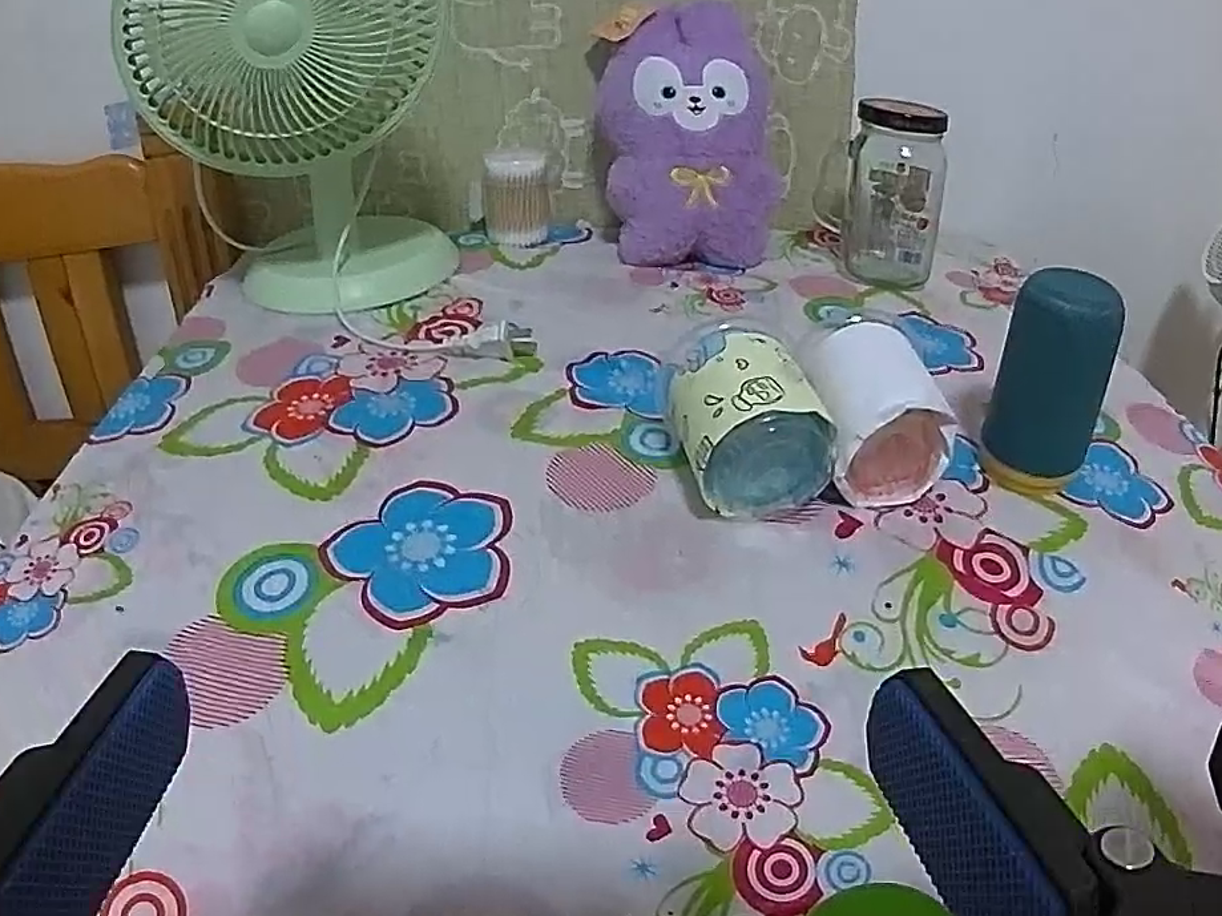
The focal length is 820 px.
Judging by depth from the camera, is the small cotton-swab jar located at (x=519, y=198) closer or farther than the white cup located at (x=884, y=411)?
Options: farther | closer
farther
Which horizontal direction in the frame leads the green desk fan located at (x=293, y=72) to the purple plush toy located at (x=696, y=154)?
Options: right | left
right
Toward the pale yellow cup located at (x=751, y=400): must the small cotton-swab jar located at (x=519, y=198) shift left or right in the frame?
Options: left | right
right
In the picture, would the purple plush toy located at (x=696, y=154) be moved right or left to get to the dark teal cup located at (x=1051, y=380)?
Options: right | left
right
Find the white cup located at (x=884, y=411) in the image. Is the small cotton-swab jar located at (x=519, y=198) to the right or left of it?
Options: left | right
left
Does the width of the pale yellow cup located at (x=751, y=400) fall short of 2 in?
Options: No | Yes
No
